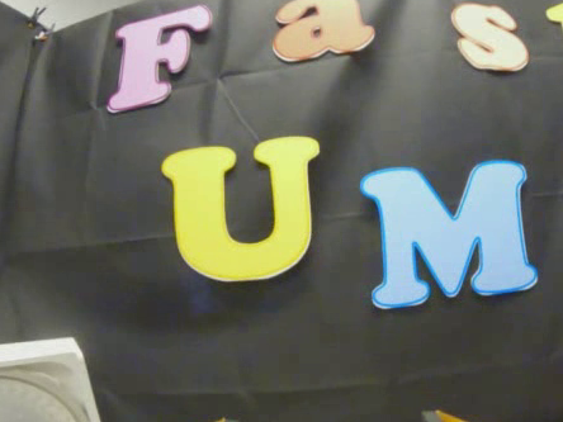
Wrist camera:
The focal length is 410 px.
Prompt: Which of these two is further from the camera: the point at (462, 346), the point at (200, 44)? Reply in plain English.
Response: My answer is the point at (200, 44).

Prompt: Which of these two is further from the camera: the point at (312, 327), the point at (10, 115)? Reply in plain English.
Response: My answer is the point at (10, 115).

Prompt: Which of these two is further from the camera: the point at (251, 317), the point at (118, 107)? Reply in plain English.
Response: My answer is the point at (118, 107).

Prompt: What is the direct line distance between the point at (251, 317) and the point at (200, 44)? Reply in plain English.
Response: About 80.9cm apart.

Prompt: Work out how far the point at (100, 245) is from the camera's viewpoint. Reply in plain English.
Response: It's roughly 91.9cm from the lens.

